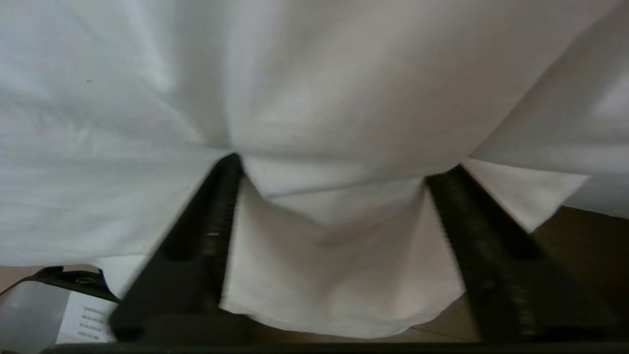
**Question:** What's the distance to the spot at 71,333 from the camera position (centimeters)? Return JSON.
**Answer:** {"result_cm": 40.1}

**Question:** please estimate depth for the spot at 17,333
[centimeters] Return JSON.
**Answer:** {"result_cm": 42.0}

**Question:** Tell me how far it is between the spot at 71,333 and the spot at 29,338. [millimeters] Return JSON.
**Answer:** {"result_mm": 66}

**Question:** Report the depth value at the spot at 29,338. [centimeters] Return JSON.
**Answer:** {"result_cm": 41.5}

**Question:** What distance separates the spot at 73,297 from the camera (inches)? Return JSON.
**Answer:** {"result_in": 16.2}

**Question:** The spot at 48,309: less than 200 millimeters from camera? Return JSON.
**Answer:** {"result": false}

